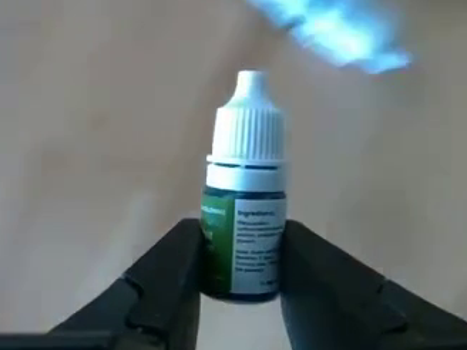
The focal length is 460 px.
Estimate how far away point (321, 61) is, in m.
0.13
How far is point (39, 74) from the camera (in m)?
0.13
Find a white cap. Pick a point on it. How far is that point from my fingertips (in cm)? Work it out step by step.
Where the fingertips would meet: at (246, 243), depth ~ 11.0 cm
White cap: at (249, 117), depth ~ 9.3 cm
Forward = object depth - fingertip depth = 9.3 - 11.0 = -1.7 cm
Right of the fingertips ~ -0.1 cm
Down from the fingertips ~ -2.8 cm
Total distance = sqrt(forward**2 + right**2 + down**2) = sqrt((-1.7)**2 + (-0.1)**2 + (-2.8)**2) = 3.3 cm
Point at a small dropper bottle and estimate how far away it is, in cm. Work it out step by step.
Location: (244, 204)
Edges: (207, 185), (285, 185)
Size in the image = 285 - 207 = 78 px
Actual size ~ 1.6 cm
Distance = focal length * actual size / size in the image = 460 * 1.6 / 78 = 9.4 cm
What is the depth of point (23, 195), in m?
0.14
